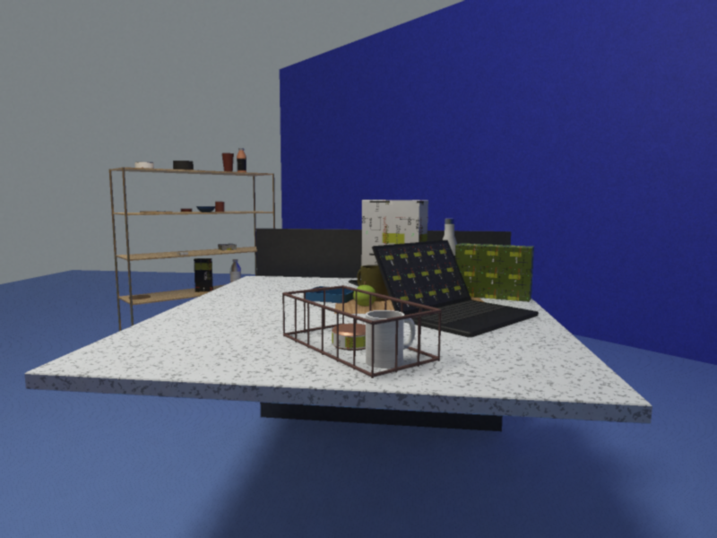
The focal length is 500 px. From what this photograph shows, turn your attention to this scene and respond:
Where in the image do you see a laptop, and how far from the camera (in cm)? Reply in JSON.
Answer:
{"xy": [440, 289], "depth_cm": 134.0}

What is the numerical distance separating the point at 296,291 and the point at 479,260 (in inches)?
25.53

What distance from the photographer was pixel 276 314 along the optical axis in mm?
1272

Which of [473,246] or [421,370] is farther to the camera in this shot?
[473,246]

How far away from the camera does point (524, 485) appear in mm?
1643

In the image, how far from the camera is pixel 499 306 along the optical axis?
1.324m

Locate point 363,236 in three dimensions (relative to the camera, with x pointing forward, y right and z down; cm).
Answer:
(153.0, 1.5, -10.0)

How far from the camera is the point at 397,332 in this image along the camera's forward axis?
838 millimetres

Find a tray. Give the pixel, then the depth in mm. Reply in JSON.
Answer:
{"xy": [330, 298], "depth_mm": 1414}

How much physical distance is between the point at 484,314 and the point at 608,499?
0.845 metres

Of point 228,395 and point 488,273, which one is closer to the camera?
point 228,395

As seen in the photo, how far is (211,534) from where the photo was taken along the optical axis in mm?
1394

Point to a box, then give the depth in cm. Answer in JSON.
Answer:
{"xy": [496, 271], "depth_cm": 146.5}

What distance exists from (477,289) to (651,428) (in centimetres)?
118.7

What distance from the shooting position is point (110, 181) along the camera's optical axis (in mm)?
2460

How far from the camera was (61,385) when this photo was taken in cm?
83.2

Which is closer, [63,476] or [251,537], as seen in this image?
[251,537]

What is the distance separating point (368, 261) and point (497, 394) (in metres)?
0.823

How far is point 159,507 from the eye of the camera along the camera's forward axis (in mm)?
1514

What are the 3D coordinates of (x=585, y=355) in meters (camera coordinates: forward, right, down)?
(0.945, 0.431, 0.164)

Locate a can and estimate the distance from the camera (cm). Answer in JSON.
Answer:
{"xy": [348, 336], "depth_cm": 96.2}
